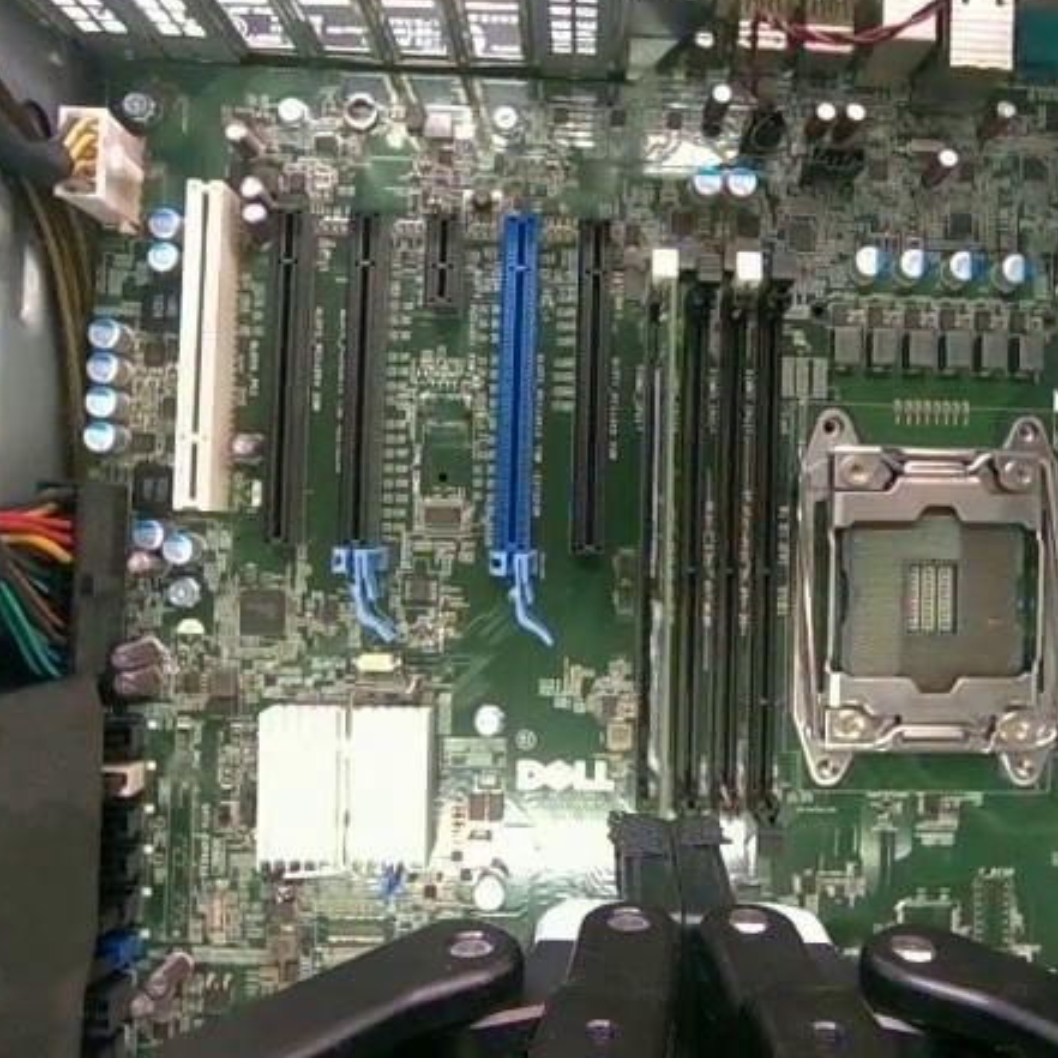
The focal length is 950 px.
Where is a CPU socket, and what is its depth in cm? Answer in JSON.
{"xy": [929, 552], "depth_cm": 26.2}
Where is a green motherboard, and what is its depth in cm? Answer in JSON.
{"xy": [557, 723], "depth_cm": 25.9}
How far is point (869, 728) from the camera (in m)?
0.258
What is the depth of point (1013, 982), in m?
0.087
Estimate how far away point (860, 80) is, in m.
0.265
